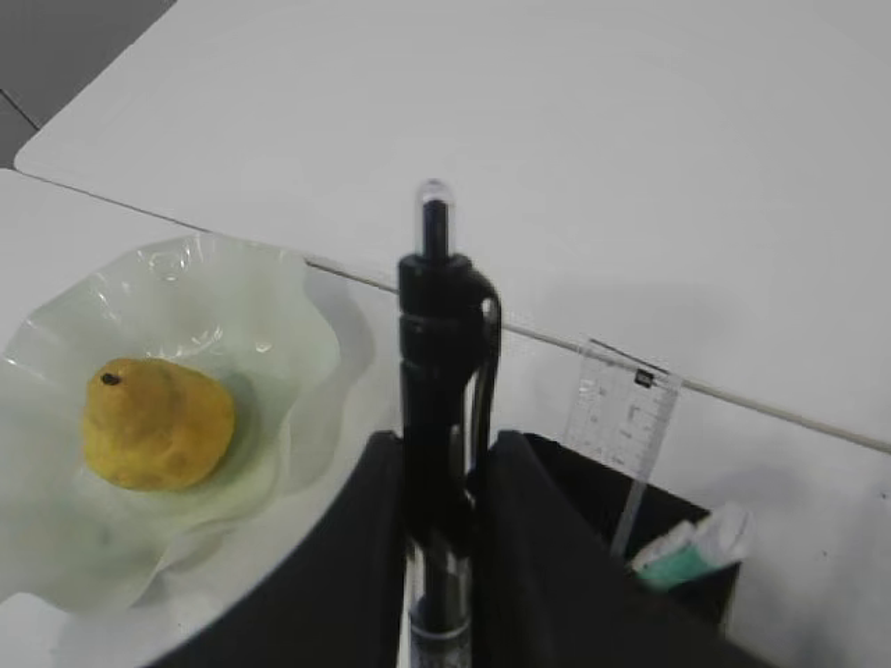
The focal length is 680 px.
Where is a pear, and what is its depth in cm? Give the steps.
Pixel: (153, 425)
Edge pixels: (150, 491), (166, 361)
Size in pixels = √((166 - 150)² + (491 - 361)²) = 131 px
Actual size ≈ 6.6 cm
Depth = focal length · actual size / size in pixels = 680 · 6.6 / 131 = 34.3 cm
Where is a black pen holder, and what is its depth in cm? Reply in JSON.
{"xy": [593, 480], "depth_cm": 21.9}
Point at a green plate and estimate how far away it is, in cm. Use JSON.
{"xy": [287, 315], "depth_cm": 38.8}
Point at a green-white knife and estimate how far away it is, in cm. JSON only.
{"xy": [692, 549], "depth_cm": 19.1}
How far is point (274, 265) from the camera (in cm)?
39.5
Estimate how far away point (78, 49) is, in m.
0.952
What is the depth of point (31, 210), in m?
0.600
